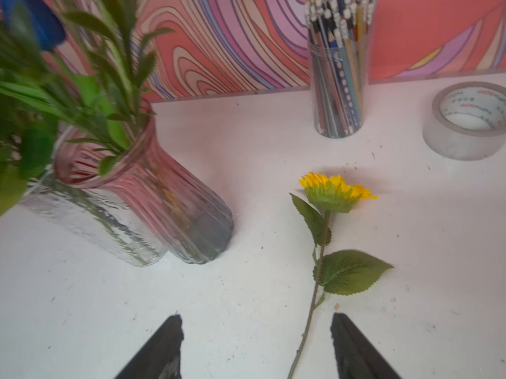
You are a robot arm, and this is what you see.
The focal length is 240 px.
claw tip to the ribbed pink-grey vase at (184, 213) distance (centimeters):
21.6
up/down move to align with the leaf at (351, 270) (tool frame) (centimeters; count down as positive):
11.8
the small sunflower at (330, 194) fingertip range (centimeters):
23.2
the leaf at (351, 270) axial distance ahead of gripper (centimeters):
15.6
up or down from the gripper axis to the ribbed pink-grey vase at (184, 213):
down
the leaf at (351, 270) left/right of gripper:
right
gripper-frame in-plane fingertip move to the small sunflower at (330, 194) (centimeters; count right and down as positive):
[8.9, 4.9]
